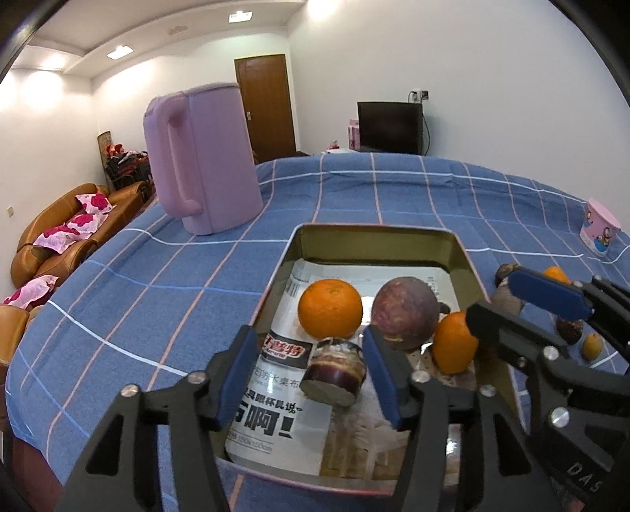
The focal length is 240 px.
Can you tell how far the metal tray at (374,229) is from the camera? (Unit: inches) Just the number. 8.2
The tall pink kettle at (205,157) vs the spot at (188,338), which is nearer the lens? spot at (188,338)
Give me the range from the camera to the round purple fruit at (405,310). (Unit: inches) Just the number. 5.2
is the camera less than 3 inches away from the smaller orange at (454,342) no
